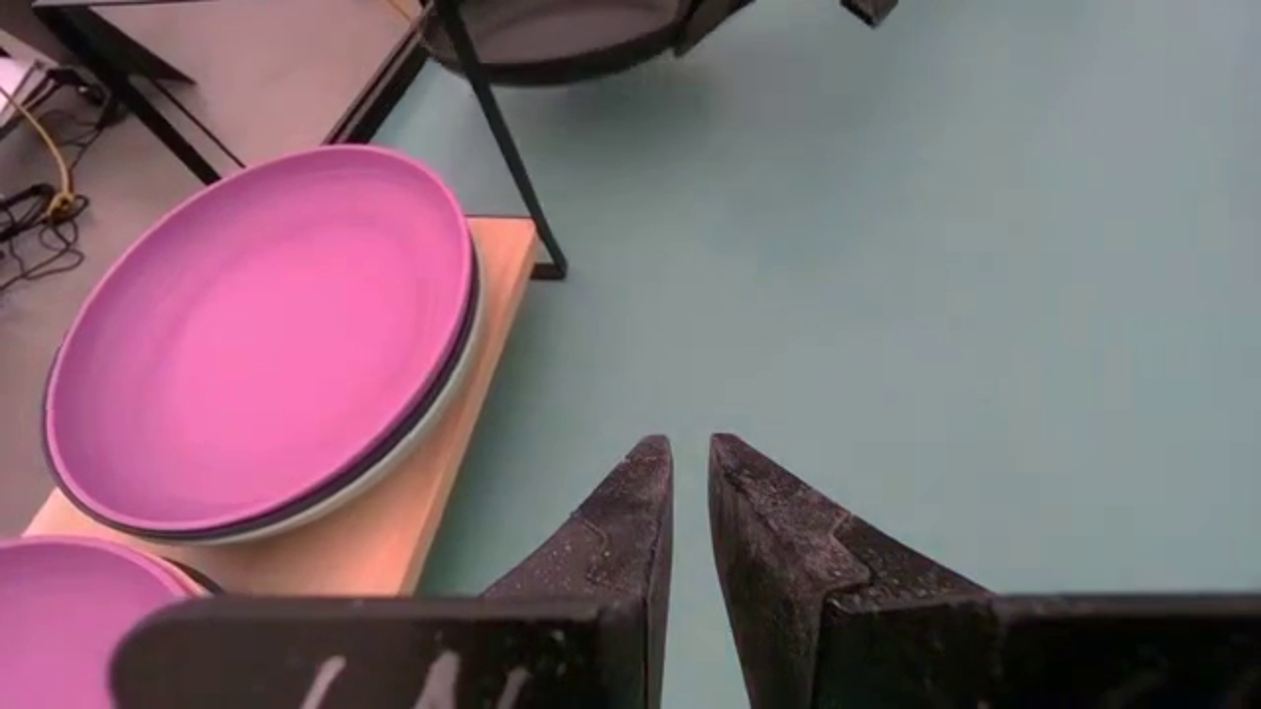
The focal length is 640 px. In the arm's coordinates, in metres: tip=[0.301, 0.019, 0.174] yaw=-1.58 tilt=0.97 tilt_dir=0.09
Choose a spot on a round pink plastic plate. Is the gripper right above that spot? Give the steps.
Round pink plastic plate: at (81, 587)
Spot straight below the gripper: (726, 667)
Error right in the image: about -0.231 m
Error up in the image: about 0.019 m
Image right, in the arm's axes = (cos(yaw), sin(yaw)) = (cos(-1.58), sin(-1.58)) = (-0.009, -1.000)
Image up, in the arm's axes = (-sin(yaw), cos(yaw)) = (1.000, -0.009)
Move = error right * image right + error up * image up = -0.231 * (-0.009, -1.000) + 0.019 * (1.000, -0.009) = (0.021, 0.231) m
Goal = tip + move = (0.301, 0.019) + (0.021, 0.231) = (0.322, 0.250) m
Length of the move = sqrt(0.021^2 + 0.231^2) = 0.232 m
Lined up (within 0.02 m)? 0.232 >= 0.02, so no
